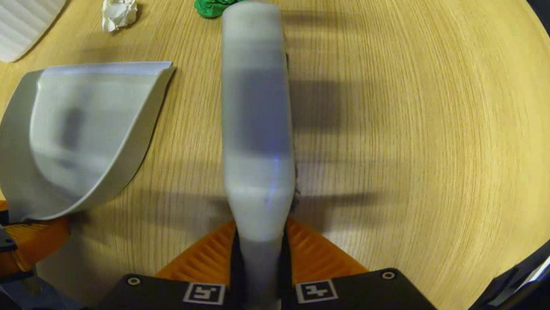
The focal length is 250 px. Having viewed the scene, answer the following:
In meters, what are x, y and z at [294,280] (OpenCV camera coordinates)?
(0.010, 0.061, 0.089)

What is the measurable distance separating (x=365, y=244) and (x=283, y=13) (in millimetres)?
207

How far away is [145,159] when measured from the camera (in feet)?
0.529

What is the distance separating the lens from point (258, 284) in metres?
0.108

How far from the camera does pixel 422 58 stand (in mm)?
157

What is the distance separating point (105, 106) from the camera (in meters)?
0.167

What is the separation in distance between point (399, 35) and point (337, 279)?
19.8cm

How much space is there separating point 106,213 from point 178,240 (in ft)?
0.226

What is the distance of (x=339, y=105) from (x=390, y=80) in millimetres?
48

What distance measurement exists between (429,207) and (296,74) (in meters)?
0.150

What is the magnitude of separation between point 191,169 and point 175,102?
0.058 metres

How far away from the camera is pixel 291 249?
112mm

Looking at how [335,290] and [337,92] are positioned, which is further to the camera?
[337,92]

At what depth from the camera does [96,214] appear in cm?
15.9

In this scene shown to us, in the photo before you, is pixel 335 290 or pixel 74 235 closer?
pixel 335 290

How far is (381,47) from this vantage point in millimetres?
158

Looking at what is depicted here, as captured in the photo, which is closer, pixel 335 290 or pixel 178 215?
pixel 335 290

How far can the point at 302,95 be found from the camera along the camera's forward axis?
0.519ft

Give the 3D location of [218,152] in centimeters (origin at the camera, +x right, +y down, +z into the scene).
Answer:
(-3.8, -0.1, 16.0)

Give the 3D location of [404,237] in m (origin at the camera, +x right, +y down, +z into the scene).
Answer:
(0.095, 0.073, 0.149)

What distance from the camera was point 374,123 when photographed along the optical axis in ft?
0.509
